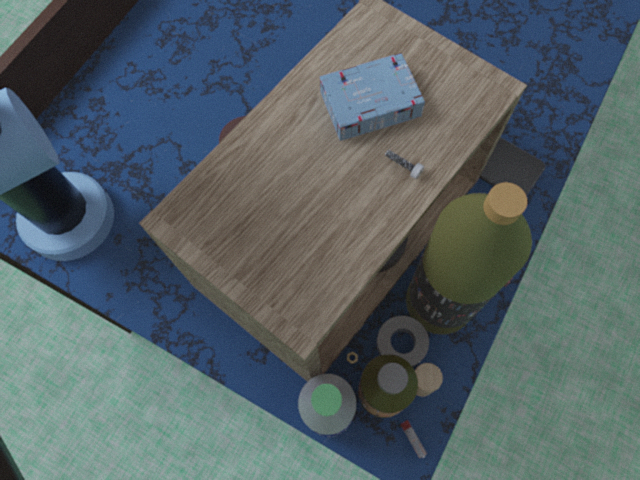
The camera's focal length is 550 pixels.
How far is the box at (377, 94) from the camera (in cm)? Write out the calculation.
Real size ≈ 9.2 cm
Edges: (328, 109), (415, 83)
Size in the image = sqrt((415 - 328)^2 + (109 - 83)^2) = 91 px
Depth = focal length * real size / size in the image = 550 * 9.2 / 91 = 55.6 cm
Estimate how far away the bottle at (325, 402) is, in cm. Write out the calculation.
Real size ≈ 6.1 cm
Edges: (306, 383), (348, 425)
Size in the image = sqrt((348 - 306)^2 + (425 - 383)^2) = 59 px
Depth = focal length * real size / size in the image = 550 * 6.1 / 59 = 56.9 cm
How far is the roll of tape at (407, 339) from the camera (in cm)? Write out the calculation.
Real size ≈ 6.1 cm
Edges: (380, 330), (427, 347)
Size in the image = sqrt((427 - 380)^2 + (347 - 330)^2) = 50 px
Depth = focal length * real size / size in the image = 550 * 6.1 / 50 = 67.1 cm
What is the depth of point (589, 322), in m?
1.464
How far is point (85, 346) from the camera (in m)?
1.480
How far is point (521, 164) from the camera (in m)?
0.784
